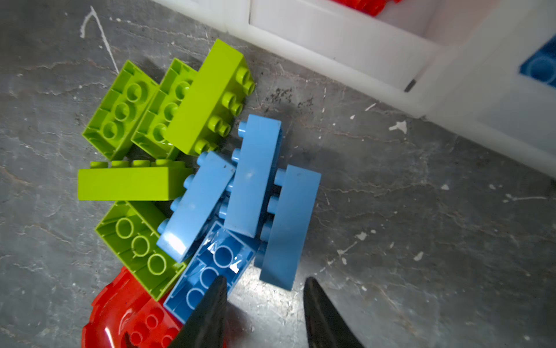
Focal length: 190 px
### Determine whether the gripper is lined up with the blue bricks seen at (255,181) to a tolerance of 20 millimetres. Answer in JSON.
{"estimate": false}

### Along the direction of approach, how far does the lime green bricks seen at (207,96) lie ahead of the tips in mm? Answer in JSON.
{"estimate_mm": 60}

### Is the separation between the upturned blue brick and the tool tip below 99 millimetres? Answer in JSON.
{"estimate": true}

### Is the lime green bricks seen at (207,96) left or right of the gripper, and by how much in mm? Answer in JSON. Count right as positive.
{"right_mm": -34}

### How big a vertical shift, in the gripper's own frame, aims the gripper at the lime green bricks seen at (207,96) in mm? Answer in JSON. Use signs: + is up.
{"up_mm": 74}

